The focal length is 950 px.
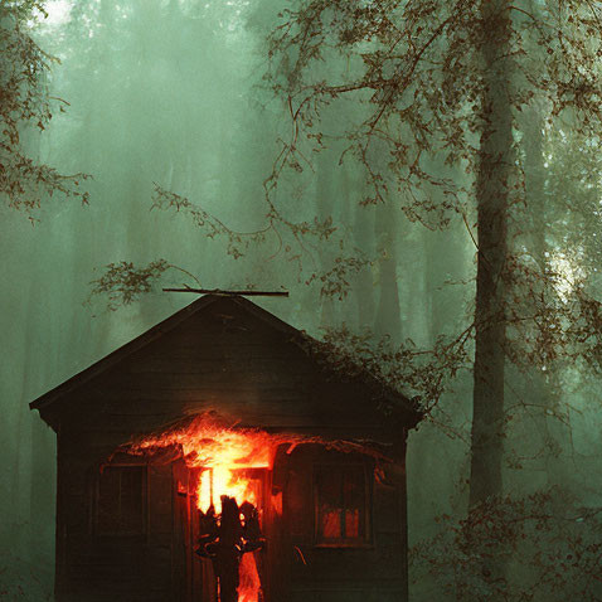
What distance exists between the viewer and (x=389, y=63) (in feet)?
83.6

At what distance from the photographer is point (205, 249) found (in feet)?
140

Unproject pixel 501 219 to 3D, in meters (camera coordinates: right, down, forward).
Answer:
(3.05, -1.23, 14.88)

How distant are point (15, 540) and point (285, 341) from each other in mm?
13928

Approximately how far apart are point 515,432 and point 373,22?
17777 mm

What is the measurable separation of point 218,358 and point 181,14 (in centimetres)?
3164

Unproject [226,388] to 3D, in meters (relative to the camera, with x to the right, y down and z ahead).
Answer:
(-1.26, 1.47, 15.89)

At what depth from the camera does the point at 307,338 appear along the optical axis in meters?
15.0

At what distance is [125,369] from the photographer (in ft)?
52.2

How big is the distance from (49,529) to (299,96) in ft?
51.9

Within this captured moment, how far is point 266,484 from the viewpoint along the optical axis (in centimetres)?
1537

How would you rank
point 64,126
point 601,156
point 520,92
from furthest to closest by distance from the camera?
1. point 64,126
2. point 601,156
3. point 520,92

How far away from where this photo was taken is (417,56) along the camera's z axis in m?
11.4

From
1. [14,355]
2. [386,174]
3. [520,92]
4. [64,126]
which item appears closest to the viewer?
[520,92]

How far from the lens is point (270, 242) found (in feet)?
115

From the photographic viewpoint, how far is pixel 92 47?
42.0 m

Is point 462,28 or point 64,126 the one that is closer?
point 462,28

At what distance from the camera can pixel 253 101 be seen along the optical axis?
34909mm

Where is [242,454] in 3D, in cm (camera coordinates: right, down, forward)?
(-94, 246, 1522)

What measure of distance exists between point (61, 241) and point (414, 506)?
21.9 m

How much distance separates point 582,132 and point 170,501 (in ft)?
28.6

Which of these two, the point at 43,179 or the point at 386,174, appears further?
the point at 386,174

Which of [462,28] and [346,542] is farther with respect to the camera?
[346,542]
